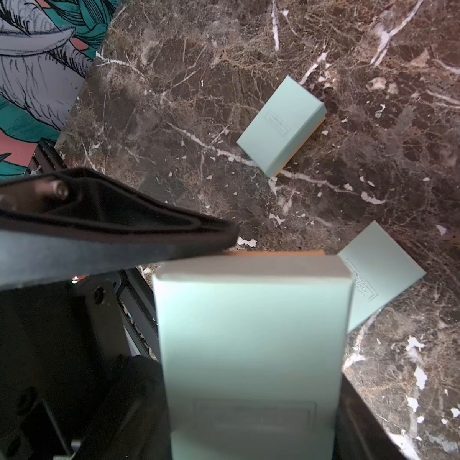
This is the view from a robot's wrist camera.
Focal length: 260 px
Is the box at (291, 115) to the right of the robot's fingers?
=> Yes.
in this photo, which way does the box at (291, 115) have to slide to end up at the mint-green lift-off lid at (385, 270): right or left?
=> Right.
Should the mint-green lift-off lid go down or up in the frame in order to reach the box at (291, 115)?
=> Up.
